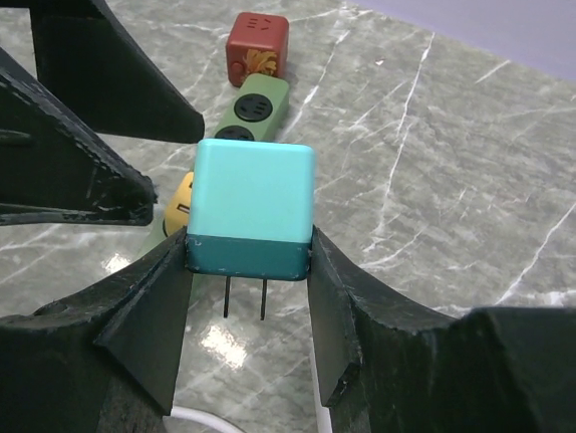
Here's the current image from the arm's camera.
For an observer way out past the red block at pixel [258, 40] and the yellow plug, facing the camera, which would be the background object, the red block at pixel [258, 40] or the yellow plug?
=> the yellow plug
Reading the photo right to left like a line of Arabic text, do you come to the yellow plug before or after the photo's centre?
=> after
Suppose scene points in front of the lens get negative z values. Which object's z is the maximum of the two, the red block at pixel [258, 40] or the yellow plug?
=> the yellow plug
